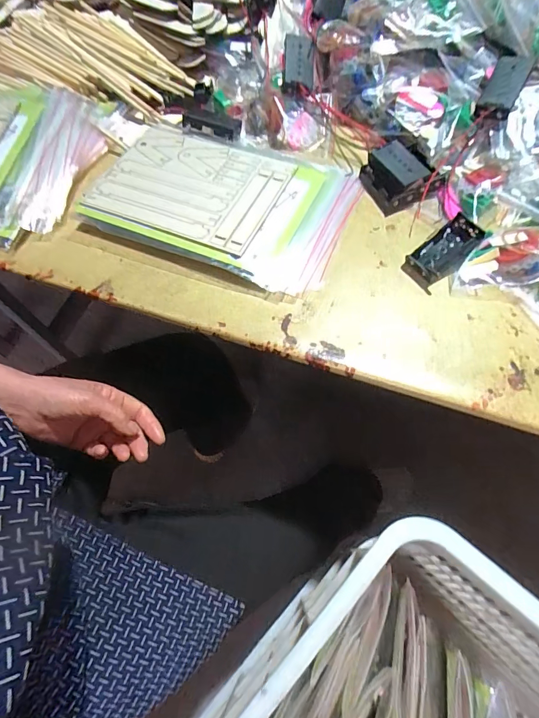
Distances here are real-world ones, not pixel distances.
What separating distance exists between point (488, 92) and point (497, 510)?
1173 millimetres

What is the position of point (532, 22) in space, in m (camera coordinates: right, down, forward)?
(0.262, -0.334, 0.401)

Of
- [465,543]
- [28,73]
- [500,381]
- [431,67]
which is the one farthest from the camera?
[28,73]

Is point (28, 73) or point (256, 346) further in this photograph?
point (28, 73)

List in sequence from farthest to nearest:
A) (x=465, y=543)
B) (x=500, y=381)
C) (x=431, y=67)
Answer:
(x=431, y=67), (x=465, y=543), (x=500, y=381)

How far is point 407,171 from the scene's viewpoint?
1.249 feet

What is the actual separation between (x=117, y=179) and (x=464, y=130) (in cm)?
35.1

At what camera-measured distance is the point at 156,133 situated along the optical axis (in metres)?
0.431

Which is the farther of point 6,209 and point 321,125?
point 321,125

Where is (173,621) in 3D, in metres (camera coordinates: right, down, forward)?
(-0.102, 0.279, 0.398)

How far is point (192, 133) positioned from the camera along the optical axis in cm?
43.1

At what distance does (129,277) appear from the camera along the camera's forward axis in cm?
36.6

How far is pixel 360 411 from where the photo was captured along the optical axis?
3.177ft

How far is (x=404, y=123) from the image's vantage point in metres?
0.411

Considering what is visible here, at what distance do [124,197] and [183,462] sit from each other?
0.682 m

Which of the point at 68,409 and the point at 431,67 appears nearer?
the point at 68,409

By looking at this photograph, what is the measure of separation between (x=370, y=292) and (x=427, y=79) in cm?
24.4

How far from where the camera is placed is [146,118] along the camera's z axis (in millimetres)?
465

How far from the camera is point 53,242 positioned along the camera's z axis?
394 millimetres

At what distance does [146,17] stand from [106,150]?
20.1cm

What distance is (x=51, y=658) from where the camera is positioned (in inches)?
13.06

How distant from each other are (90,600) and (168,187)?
421mm

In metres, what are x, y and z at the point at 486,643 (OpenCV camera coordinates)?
(0.270, 0.356, 0.466)
